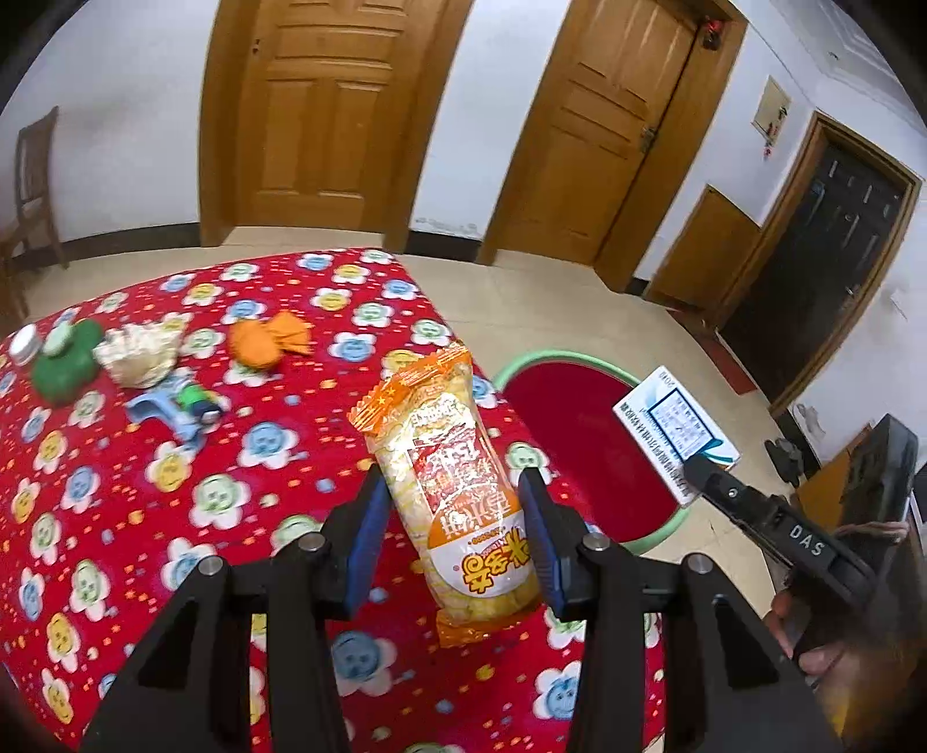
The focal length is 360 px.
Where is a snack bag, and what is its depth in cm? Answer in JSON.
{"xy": [455, 500], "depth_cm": 10.5}
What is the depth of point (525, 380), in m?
0.40
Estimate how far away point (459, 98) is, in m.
1.05
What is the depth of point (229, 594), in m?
0.06
